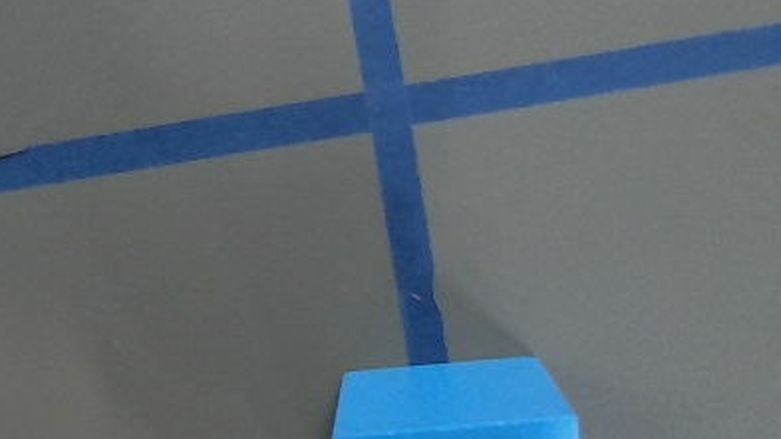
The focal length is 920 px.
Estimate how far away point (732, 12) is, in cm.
22.6
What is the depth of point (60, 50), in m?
0.229
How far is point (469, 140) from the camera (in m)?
0.228
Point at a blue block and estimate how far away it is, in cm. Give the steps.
Position in the image: (471, 418)
Edge pixels: (338, 410), (578, 429)
Span in pixels = √((578 − 338)² + (429 − 410)²) = 241 px
Physical span ≈ 5.1 cm
Depth = focal length × physical span / span in pixels = 920 × 5.1 / 241 = 19.5 cm
